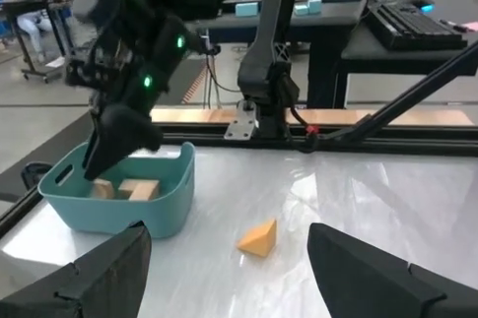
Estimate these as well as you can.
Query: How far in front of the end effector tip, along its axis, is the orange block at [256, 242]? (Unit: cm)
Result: 25.5
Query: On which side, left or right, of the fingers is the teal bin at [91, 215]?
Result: left
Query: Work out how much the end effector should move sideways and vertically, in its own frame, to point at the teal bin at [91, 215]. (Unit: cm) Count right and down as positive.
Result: -16.4, 14.0
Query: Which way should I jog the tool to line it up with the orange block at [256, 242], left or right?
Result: right
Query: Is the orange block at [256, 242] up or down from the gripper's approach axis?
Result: down
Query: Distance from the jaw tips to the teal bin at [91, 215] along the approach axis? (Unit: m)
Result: 0.300
